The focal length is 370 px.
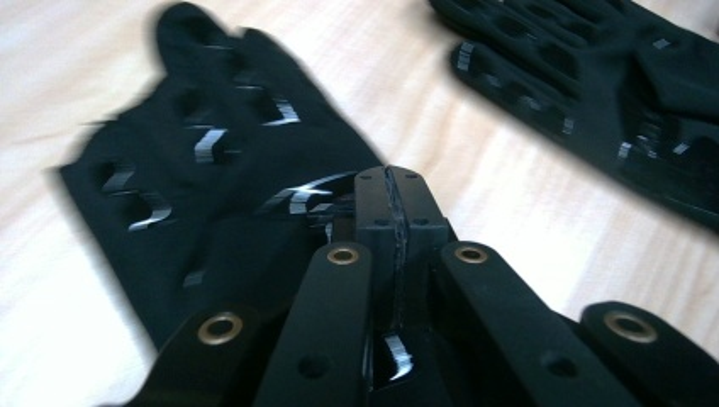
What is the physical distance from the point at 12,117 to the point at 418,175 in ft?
0.505

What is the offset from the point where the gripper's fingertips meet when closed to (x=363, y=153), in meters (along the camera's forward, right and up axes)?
(0.020, -0.008, 0.020)

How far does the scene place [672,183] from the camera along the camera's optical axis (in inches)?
5.91

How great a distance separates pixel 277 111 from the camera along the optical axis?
13.1 cm

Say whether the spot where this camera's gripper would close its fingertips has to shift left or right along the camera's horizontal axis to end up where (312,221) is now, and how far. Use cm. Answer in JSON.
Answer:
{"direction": "left", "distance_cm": 2.4}

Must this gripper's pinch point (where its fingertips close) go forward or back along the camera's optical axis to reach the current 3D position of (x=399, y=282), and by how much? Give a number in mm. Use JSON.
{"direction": "back", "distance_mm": 24}

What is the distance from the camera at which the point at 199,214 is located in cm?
11.2

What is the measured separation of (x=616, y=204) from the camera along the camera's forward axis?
0.151 meters

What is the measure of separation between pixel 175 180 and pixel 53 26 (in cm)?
10.7

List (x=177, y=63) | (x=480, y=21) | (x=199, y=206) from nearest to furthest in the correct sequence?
(x=199, y=206) < (x=177, y=63) < (x=480, y=21)

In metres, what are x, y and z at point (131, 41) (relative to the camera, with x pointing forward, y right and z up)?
(0.157, -0.098, 0.070)

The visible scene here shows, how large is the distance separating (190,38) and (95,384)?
128 millimetres

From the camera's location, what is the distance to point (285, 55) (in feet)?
0.521

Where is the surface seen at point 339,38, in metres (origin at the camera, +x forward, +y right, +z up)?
(0.169, -0.009, 0.076)

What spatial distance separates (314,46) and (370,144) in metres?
0.057

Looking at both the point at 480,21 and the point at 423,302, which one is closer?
the point at 423,302

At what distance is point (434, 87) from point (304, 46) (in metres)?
0.061

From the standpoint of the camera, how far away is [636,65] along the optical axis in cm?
17.0

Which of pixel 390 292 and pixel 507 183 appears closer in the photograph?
pixel 390 292

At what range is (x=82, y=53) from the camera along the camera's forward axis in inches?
5.99

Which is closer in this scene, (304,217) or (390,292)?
(390,292)

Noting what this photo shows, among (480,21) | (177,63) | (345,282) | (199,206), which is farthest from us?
(480,21)

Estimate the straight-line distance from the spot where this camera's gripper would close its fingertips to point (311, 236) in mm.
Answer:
26

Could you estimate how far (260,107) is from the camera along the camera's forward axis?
130 mm

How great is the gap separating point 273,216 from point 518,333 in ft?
0.256

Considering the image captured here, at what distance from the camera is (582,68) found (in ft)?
0.526

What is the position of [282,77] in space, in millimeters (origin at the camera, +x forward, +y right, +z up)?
(142, -30, 49)
